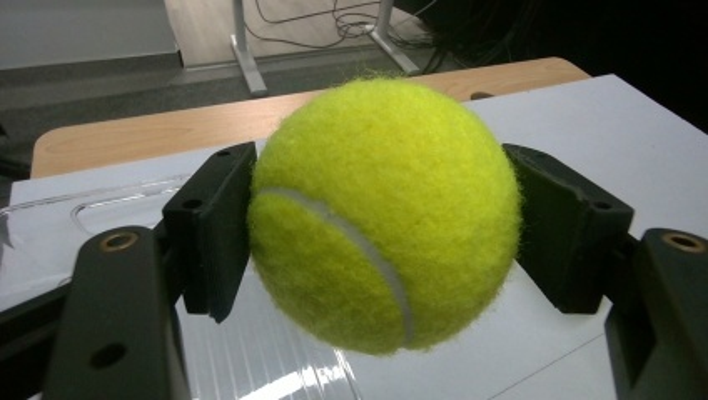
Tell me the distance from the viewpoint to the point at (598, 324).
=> 29.0 cm
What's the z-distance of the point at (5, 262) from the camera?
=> 24.3 cm
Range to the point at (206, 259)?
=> 7.8 cm
